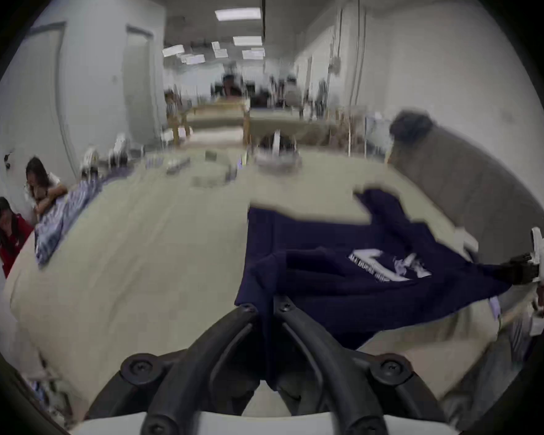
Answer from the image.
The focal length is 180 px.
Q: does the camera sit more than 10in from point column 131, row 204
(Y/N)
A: Y
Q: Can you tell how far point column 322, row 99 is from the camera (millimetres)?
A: Its depth is about 3299mm.
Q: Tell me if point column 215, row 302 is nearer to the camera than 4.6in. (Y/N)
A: N
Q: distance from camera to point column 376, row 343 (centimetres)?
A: Around 21.6cm.
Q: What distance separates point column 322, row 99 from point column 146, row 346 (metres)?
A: Close to 4.447m.
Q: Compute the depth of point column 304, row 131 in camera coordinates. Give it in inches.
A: 73.7in from the camera.
